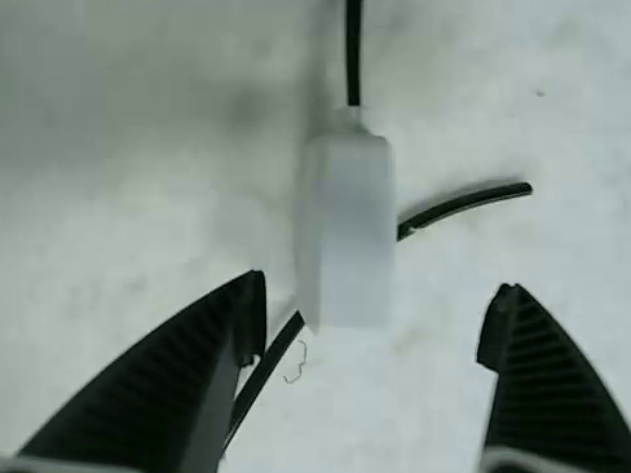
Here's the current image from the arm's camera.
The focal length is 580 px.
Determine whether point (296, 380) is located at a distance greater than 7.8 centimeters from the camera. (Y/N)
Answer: Y
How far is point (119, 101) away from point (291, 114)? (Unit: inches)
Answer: Roughly 1.8 inches
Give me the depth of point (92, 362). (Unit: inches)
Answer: Roughly 6.5 inches
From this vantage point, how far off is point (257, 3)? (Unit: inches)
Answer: Roughly 5.9 inches
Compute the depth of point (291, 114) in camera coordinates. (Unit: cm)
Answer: Roughly 16.0 centimeters
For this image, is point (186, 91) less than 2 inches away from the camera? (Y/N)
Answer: N
